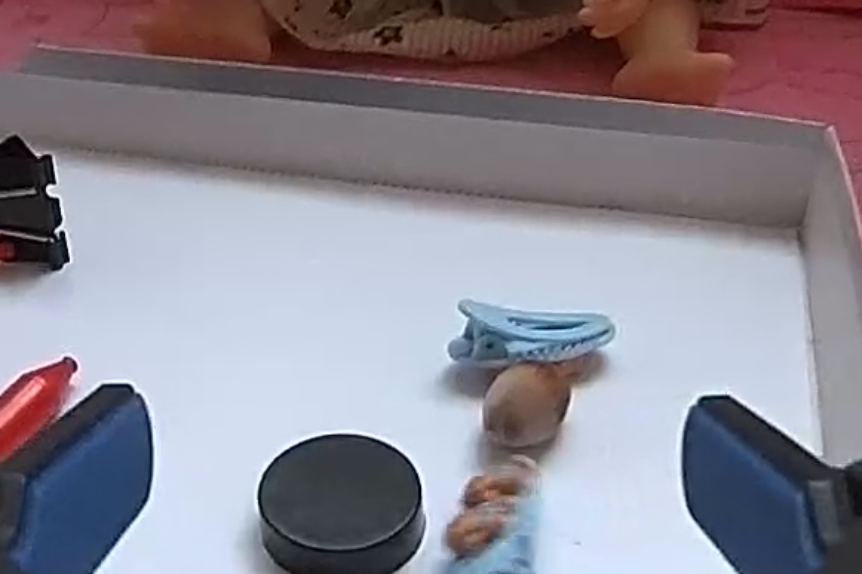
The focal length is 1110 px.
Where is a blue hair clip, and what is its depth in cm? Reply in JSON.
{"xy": [531, 335], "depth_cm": 25.6}
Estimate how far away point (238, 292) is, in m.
0.290
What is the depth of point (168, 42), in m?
0.405
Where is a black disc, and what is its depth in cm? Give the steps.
Position in the image: (343, 507)
Endpoints: (259, 518), (422, 505)
Span in pixels = √((422 − 259)² + (518 − 505)²) = 164 px
Physical span ≈ 3.3 cm
Depth = focal length × physical span ÷ span in pixels = 1110 × 3.3 ÷ 164 = 22.3 cm
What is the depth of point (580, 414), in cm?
24.9
